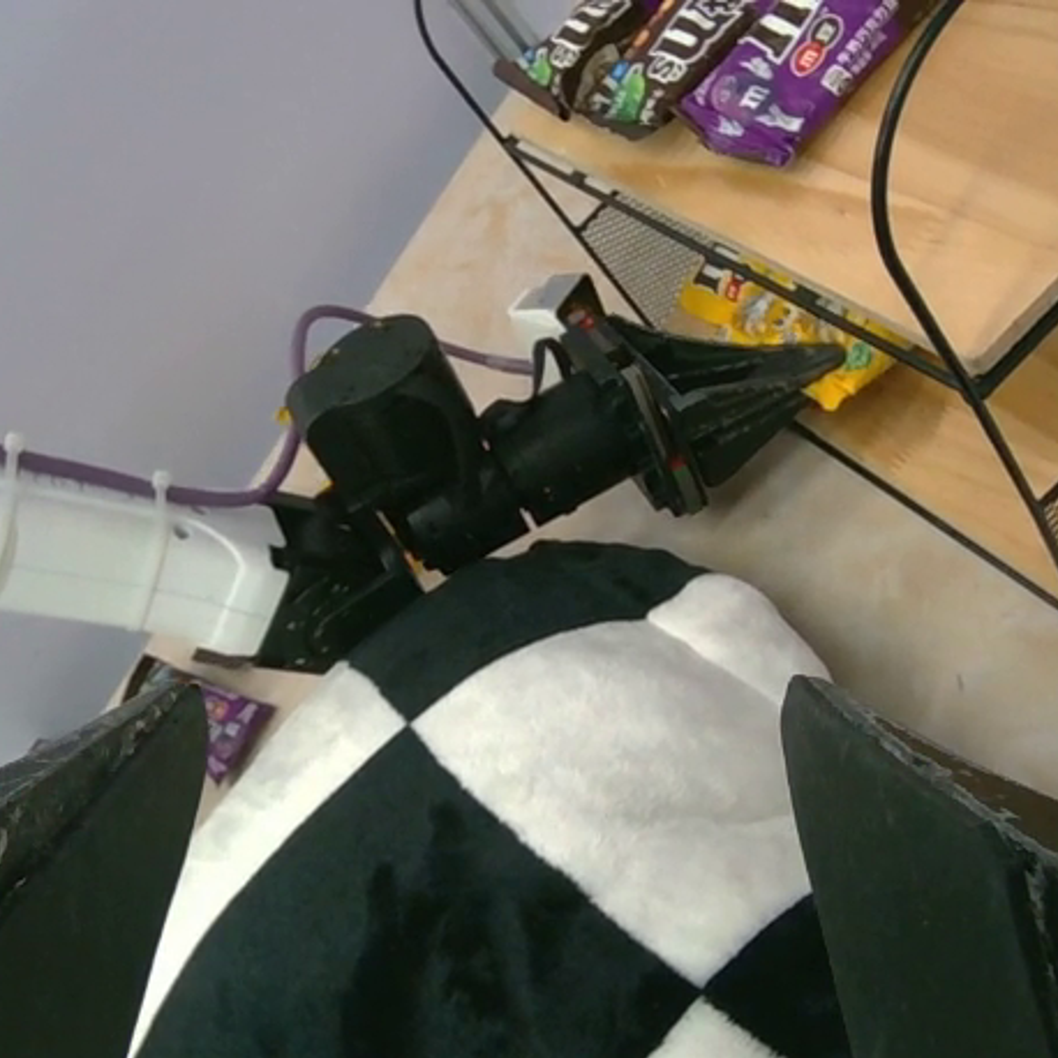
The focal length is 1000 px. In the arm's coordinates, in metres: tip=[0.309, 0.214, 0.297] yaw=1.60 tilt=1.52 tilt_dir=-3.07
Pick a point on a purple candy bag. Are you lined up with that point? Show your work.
Purple candy bag: pixel (809, 51)
Where the gripper would land if lowered straight down: (992, 1026)
Gap right in the image ≈ 0.064 m (as if seen from straight overhead; perspective puts the point's pixel left of the landing spot)
Gap up in the image ≈ 0.257 m
Image right, in the arm's axes = (cos(yaw), sin(yaw)) = (cos(1.60), sin(1.60)) = (-0.029, 1.000)
Image up, in the arm's axes = (-sin(yaw), cos(yaw)) = (-1.000, -0.029)
Move = gap right * image right + gap up * image up = 0.064 * (-0.029, 1.000) + 0.257 * (-1.000, -0.029) = (-0.259, 0.057) m
Goal = tip + move = (0.309, 0.214) + (-0.259, 0.057) = (0.050, 0.271) m
Distance to move = sqrt((-0.259)^2 + 0.057^2) = 0.265 m
Lined up (within 0.02 m)? 0.265 >= 0.02, so no
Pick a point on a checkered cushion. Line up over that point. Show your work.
Checkered cushion: pixel (495, 922)
Where the gripper would land if lowered straight down: (992, 1026)
Gap right in the image ≈ -0.084 m
Gap up in the image ≈ 0.009 m
Image right, in the arm's axes = (cos(yaw), sin(yaw)) = (cos(1.60), sin(1.60)) = (-0.029, 1.000)
Image up, in the arm's axes = (-sin(yaw), cos(yaw)) = (-1.000, -0.029)
Move = gap right * image right + gap up * image up = -0.084 * (-0.029, 1.000) + 0.009 * (-1.000, -0.029) = (-0.007, -0.084) m
Goal = tip + move = (0.309, 0.214) + (-0.007, -0.084) = (0.302, 0.130) m
Distance to move = sqrt((-0.007)^2 + (-0.084)^2) = 0.084 m
Lined up before moving (within 0.02 m)? 0.084 >= 0.02, so no
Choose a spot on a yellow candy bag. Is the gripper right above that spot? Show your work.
Yellow candy bag: pixel (733, 313)
Where the gripper would land if lowered straight down: (992, 1026)
Gap right in the image ≈ -0.022 m
Gap up in the image ≈ 0.322 m
Image right, in the arm's axes = (cos(yaw), sin(yaw)) = (cos(1.60), sin(1.60)) = (-0.029, 1.000)
Image up, in the arm's axes = (-sin(yaw), cos(yaw)) = (-1.000, -0.029)
Move = gap right * image right + gap up * image up = -0.022 * (-0.029, 1.000) + 0.322 * (-1.000, -0.029) = (-0.321, -0.031) m
Goal = tip + move = (0.309, 0.214) + (-0.321, -0.031) = (-0.012, 0.183) m
Distance to move = sqrt((-0.321)^2 + (-0.031)^2) = 0.322 m
Lined up (within 0.02 m)? 0.322 >= 0.02, so no
